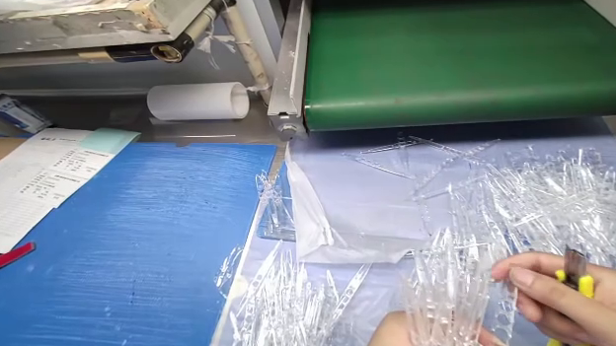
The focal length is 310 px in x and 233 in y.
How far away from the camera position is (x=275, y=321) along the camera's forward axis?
0.36 metres

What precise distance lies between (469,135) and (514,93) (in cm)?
13.6

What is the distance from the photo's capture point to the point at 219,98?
1.774 feet

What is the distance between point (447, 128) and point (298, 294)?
383mm

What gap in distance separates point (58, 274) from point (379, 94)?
1.797ft

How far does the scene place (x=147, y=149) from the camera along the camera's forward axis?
1.955 ft

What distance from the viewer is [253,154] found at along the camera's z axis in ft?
1.76

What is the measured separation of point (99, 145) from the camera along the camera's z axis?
0.62 metres

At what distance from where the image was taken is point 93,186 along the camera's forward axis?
0.56 meters

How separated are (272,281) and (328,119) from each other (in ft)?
0.89

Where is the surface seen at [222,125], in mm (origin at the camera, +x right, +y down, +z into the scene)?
(-164, -124, 591)

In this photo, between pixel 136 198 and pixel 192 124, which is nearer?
pixel 136 198

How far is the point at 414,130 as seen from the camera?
1.649 ft

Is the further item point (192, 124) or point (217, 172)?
point (192, 124)

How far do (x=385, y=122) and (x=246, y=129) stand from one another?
0.29 meters

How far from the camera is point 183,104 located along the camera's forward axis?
21.75 inches

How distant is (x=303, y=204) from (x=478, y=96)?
0.29 metres

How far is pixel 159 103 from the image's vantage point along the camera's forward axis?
1.834 feet

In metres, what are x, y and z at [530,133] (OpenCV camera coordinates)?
(0.352, -0.083, 0.471)

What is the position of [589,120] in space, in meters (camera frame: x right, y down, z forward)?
(0.446, -0.112, 0.468)
